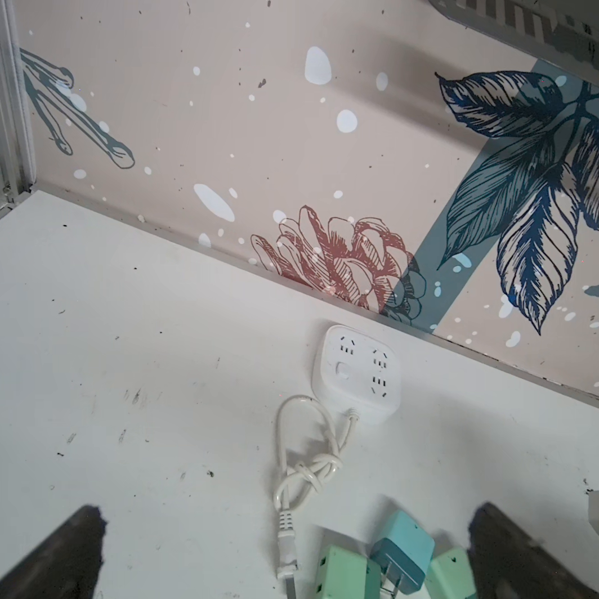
- Would someone who claims the teal rounded plastic plug @ column 450, row 582 lies left of the image centre be mistaken?
= yes
- Sweeping across the image from its left edge, which of the teal rounded plastic plug @ column 450, row 582 or the white square socket would the gripper draw level with first?
= the white square socket
- Moving at the same steady speed straight from the camera, which could the gripper reach last, the white square socket or the green plug @ column 348, row 575?
= the white square socket
